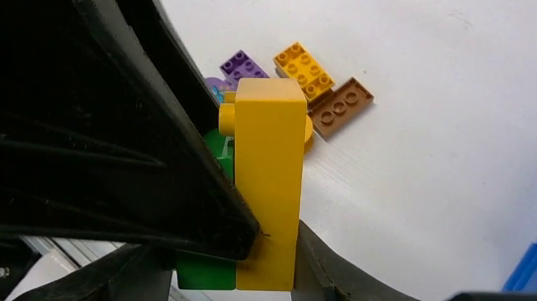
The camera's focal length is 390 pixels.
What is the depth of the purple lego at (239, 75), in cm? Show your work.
True span ~ 3.5 cm
Edge pixels: (231, 84), (254, 61)
Span in pixels = sqrt((254 - 231)**2 + (84 - 61)**2) = 33 px
Depth = focal length * true span / span in pixels = 390 * 3.5 / 33 = 41.4 cm
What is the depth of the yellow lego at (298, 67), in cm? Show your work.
True span ~ 6.0 cm
Edge pixels: (283, 52), (324, 93)
Span in pixels = sqrt((324 - 283)**2 + (93 - 52)**2) = 58 px
Depth = focal length * true span / span in pixels = 390 * 6.0 / 58 = 40.3 cm
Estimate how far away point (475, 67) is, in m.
0.385
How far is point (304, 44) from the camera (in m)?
0.429
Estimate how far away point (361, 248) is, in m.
0.357
